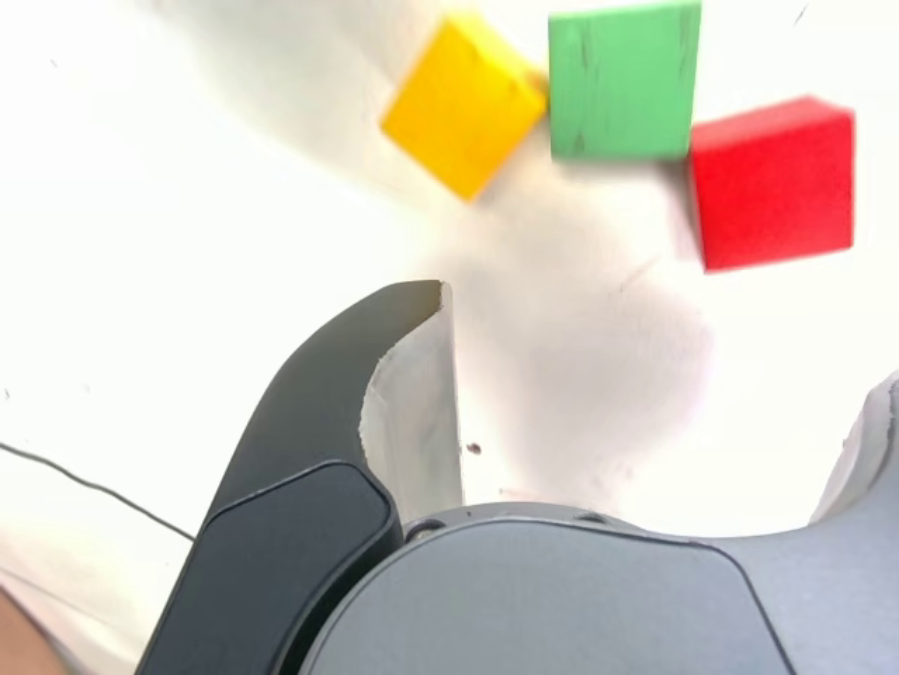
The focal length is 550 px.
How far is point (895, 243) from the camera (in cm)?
18.9
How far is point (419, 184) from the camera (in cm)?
22.6
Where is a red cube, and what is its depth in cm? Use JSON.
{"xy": [774, 182], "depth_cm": 15.4}
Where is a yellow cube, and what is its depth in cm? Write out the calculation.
Position in the image: (464, 104)
Edge pixels: (415, 64), (518, 146)
Span in pixels = sqrt((518 - 415)^2 + (146 - 64)^2) = 132 px
Real span ≈ 4.0 cm
Depth = focal length * real span / span in pixels = 550 * 4.0 / 132 = 16.7 cm
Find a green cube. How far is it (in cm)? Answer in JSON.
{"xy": [624, 79], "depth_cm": 15.3}
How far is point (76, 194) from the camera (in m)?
0.278
